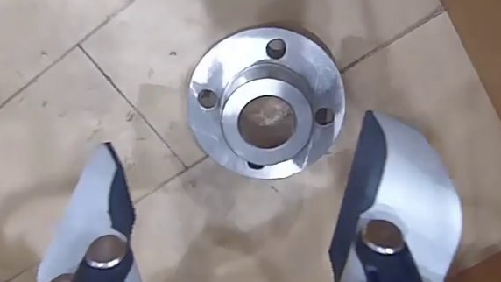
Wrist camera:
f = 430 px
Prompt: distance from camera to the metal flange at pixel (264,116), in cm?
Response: 14.7 centimeters or so.

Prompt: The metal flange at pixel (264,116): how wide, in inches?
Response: 2.2 inches or so.

